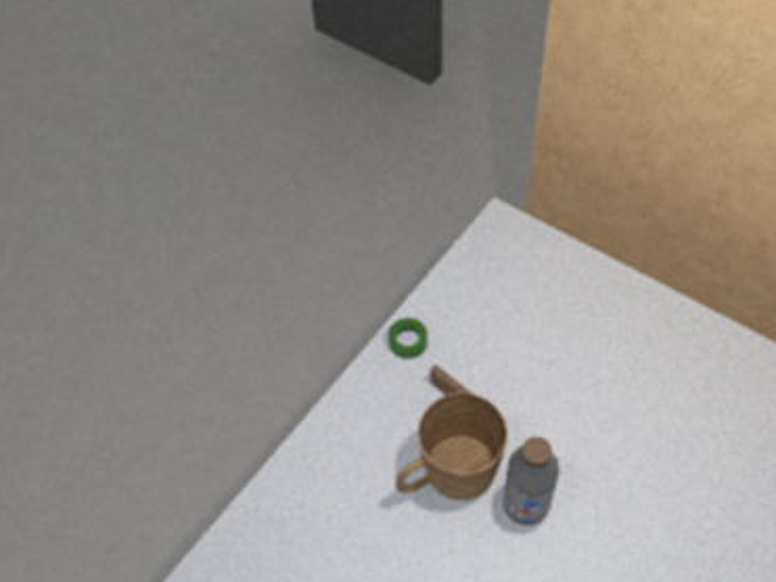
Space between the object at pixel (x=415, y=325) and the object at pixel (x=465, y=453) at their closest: 0.115m
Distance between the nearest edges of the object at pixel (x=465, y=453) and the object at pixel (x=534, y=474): 0.009m
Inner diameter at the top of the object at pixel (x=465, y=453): 0.094m
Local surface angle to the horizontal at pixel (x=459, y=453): 0 deg
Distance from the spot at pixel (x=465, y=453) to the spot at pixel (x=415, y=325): 0.179m
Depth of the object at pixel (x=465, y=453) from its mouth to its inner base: 0.090m
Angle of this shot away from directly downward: 35 deg
